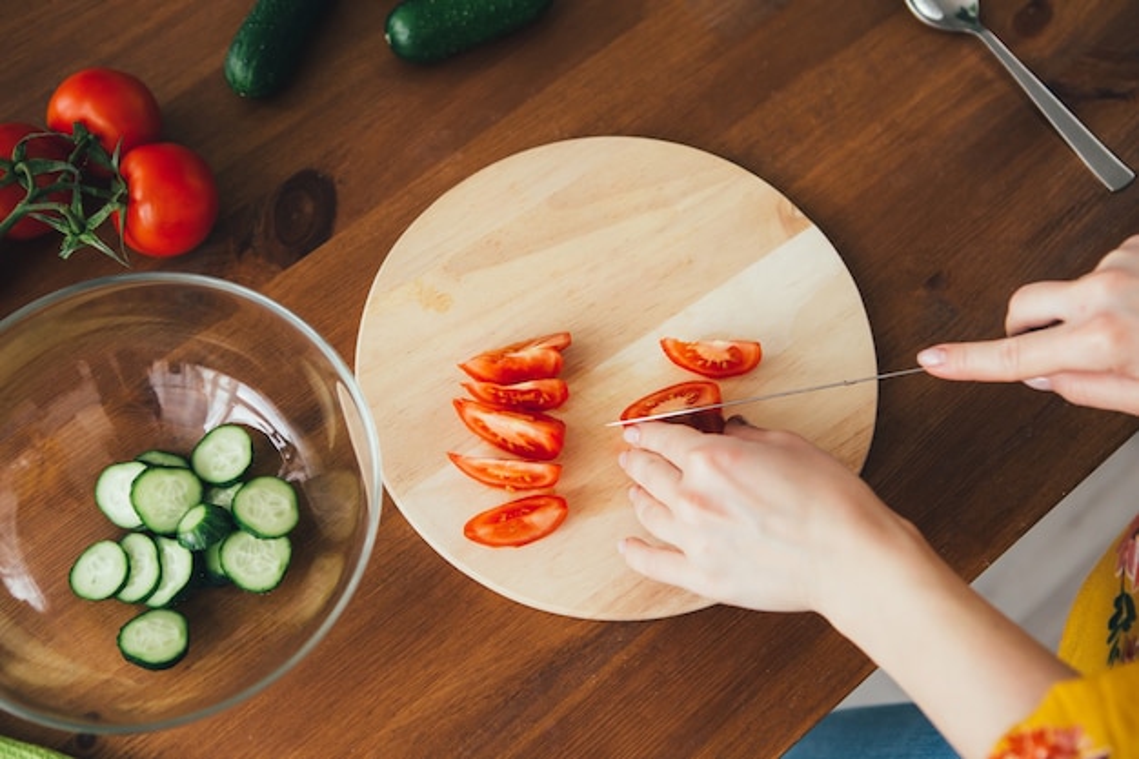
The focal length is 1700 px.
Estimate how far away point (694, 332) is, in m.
1.01
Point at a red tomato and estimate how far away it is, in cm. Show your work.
Position in the image: (508, 472)
Edges: (448, 457), (557, 477)
Apparent span = √((557 − 448)² + (477 − 457)²) = 111 px
Real span ≈ 6.2 cm
Distance from the camera = focal length × real span ÷ apparent span = 1700 × 6.2 ÷ 111 = 95.0 cm
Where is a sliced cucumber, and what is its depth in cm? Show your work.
Position in the image: (141, 566)
Edges: (135, 603), (141, 532)
Apparent span = √((141 − 135)² + (603 − 532)²) = 71 px
Real span ≈ 3.8 cm
Distance from the camera = focal length × real span ÷ apparent span = 1700 × 3.8 ÷ 71 = 91.0 cm
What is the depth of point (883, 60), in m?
1.11
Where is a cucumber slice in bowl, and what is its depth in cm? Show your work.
Position in the image: (255, 561)
Edges: (221, 557), (288, 565)
Apparent span = √((288 − 221)² + (565 − 557)²) = 67 px
Real span ≈ 3.6 cm
Distance from the camera = focal length × real span ÷ apparent span = 1700 × 3.6 ÷ 67 = 91.3 cm
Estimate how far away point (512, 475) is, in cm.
95.5
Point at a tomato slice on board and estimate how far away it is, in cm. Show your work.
Position in the image: (514, 430)
Edges: (455, 410), (563, 445)
Apparent span = √((563 − 455)² + (445 − 410)²) = 114 px
Real span ≈ 6.4 cm
Distance from the camera = focal length × real span ÷ apparent span = 1700 × 6.4 ÷ 114 = 95.4 cm
